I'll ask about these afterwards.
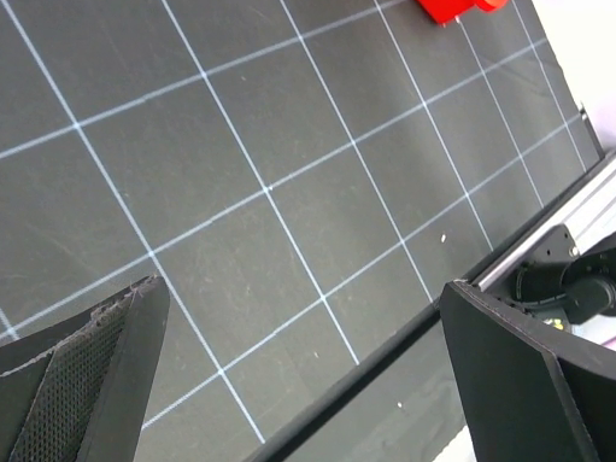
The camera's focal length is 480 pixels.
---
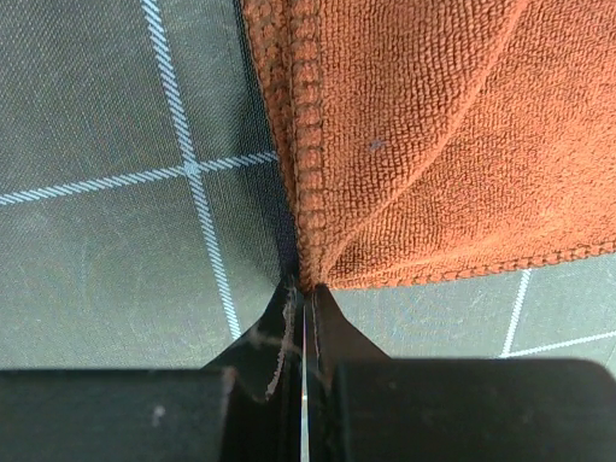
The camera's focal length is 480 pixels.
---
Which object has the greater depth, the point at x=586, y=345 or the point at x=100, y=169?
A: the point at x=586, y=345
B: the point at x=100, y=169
A

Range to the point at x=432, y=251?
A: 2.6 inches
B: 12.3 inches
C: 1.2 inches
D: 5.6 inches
D

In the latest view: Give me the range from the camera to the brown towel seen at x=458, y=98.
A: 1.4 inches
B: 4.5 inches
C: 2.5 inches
B

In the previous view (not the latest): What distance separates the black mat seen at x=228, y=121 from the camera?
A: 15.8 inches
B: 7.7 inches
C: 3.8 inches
A

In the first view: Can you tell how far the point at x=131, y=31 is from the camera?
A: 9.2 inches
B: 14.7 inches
B

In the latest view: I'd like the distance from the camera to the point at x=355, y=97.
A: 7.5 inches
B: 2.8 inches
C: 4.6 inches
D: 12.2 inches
C

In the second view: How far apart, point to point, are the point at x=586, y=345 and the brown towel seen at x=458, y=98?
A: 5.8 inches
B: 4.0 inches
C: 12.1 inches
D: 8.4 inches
A

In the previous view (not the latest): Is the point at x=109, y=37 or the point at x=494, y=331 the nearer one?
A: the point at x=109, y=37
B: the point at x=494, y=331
B

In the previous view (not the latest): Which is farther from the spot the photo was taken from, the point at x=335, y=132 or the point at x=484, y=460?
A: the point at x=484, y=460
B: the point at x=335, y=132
B

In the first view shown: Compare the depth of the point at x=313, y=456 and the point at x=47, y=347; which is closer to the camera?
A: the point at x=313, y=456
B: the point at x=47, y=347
B

